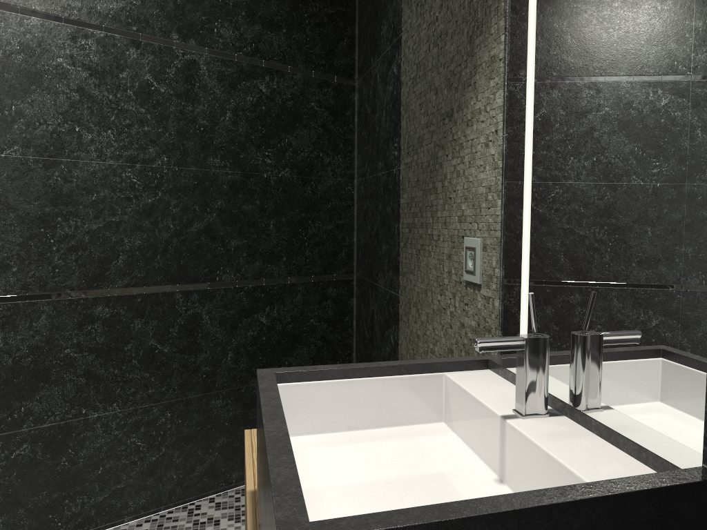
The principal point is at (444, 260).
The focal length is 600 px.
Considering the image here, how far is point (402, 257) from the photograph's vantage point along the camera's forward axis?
2.55m

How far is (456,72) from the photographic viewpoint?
191cm

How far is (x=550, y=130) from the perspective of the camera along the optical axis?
4.09 feet

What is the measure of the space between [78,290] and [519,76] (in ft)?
7.06

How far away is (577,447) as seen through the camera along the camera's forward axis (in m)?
1.03

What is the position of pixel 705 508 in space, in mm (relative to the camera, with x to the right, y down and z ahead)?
(367, 348, 848)

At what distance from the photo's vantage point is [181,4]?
2782mm

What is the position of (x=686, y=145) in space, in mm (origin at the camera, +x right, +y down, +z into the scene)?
(349, -165, 868)

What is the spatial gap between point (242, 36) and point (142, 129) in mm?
701

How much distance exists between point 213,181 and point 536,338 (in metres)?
2.26

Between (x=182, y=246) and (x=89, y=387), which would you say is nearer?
(x=89, y=387)

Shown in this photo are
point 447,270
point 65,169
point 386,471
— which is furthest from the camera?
point 65,169

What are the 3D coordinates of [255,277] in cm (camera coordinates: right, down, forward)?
(-98, 9, 313)

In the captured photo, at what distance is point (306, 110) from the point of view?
3284mm

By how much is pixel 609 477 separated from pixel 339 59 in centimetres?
302

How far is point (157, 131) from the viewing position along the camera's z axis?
274 centimetres

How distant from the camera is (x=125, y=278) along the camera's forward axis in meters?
2.68

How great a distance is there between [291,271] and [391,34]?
1.35m

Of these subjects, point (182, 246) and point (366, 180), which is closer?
point (182, 246)

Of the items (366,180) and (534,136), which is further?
(366,180)

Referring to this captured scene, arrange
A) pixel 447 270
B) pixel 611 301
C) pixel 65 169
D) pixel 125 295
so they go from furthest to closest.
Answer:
pixel 125 295, pixel 65 169, pixel 447 270, pixel 611 301

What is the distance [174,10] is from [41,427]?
6.25ft

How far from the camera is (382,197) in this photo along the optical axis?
290cm
